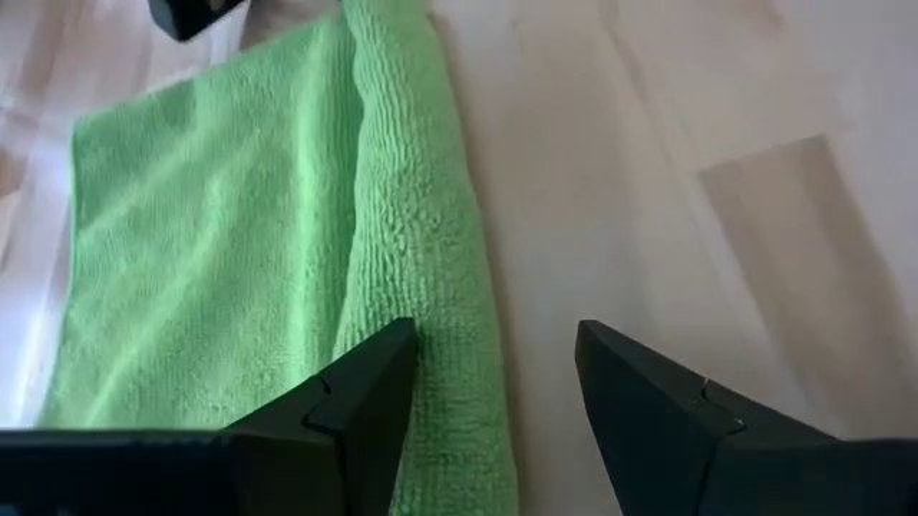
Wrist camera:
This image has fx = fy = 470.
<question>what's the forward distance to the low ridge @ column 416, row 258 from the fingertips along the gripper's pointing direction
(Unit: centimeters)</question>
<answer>1.6 centimeters</answer>
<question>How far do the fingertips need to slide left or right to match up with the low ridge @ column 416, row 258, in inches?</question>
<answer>0.9 inches to the left</answer>
